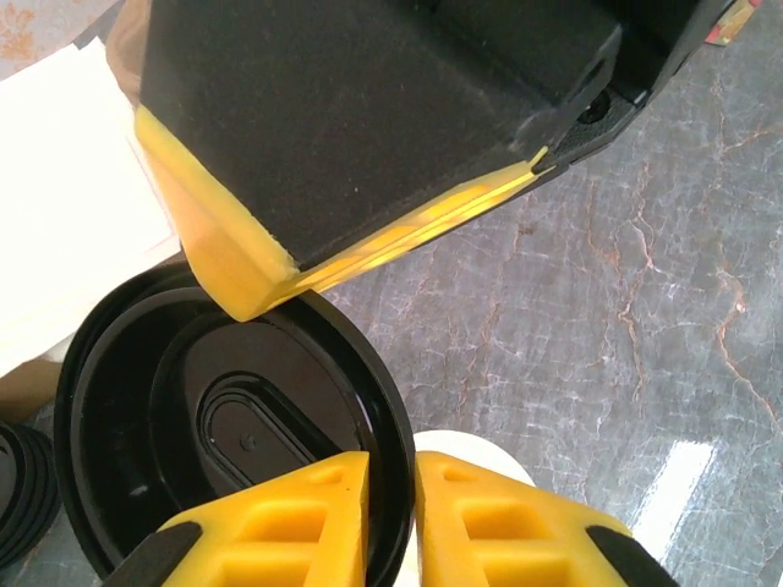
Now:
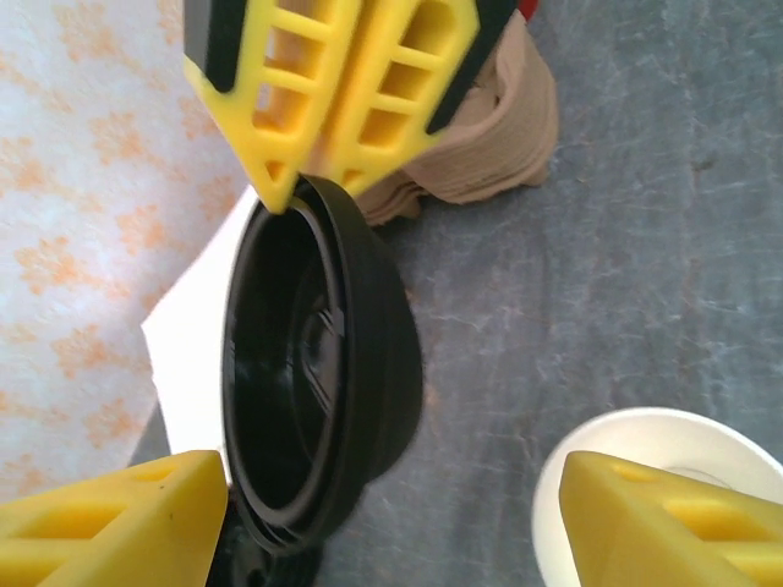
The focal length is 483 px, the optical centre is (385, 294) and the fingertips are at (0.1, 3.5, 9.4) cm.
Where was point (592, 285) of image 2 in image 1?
[417, 299]
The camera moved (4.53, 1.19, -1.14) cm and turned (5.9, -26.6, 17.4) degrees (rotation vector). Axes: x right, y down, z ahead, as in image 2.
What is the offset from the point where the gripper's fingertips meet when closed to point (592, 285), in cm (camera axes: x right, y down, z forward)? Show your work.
Match in image 1: (417, 299)
Lens distortion: small
Corrected for the turn = (417, 299) rotated by (-5.9, 26.6, -17.4) degrees = (674, 304)
Disparity in x = 674 - 592 = 82 px
Pixels from centre = 674 - 385 = 289 px
Depth = (focal length * move right - pixels from centre * move ahead) / disparity = (483 * 4.53 - 289 * (-1.14)) / 82 = (2187.99 - (-329.46)) / 82 = 2517.45 / 82 = 30.7 cm
Right of the camera = (x - centre x) * depth / focal length = (592 - 385) * 30.7 / 483 = 13.2 cm
Down from the camera = (y - centre y) * depth / focal length = (285 - 294) * 30.7 / 483 = -0.6 cm
Offset = (right, down, depth) - fingertips = (13.2, -0.6, 30.7) - (0.1, 3.5, 9.4) = (13.1, -4.1, 21.3) cm
Between the fingers? no
